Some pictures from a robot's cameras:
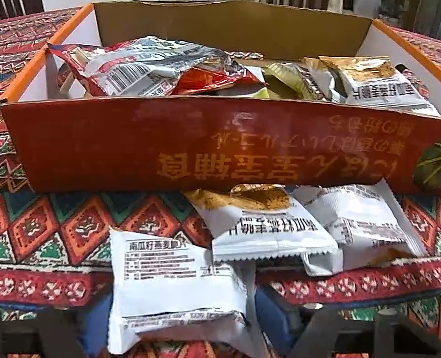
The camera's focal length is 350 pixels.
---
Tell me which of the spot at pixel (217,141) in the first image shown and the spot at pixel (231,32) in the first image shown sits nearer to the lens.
The spot at pixel (217,141) in the first image shown
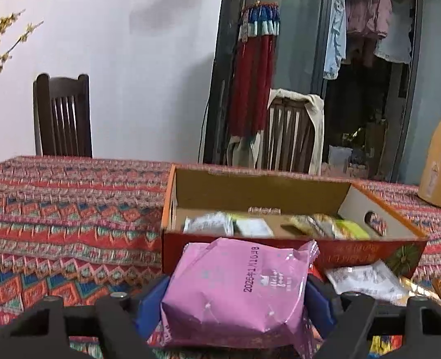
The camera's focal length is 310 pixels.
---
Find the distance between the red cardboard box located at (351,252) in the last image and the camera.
Around 30.6 cm
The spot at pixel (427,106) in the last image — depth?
Around 220.0 cm
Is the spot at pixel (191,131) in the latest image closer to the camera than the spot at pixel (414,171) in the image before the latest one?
No
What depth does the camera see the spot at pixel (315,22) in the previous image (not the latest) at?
Around 35.4 cm
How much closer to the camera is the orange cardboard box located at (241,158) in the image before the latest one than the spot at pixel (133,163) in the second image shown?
55.4 cm
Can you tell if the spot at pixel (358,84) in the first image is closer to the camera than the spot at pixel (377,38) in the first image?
Yes
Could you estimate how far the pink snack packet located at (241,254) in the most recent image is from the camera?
Around 14.7 cm
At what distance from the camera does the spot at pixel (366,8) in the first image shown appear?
Around 315.3 cm
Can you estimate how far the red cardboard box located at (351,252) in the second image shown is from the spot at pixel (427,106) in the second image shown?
Around 262.8 cm
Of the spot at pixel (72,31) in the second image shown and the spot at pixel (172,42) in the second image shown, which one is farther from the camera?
The spot at pixel (172,42) in the second image shown
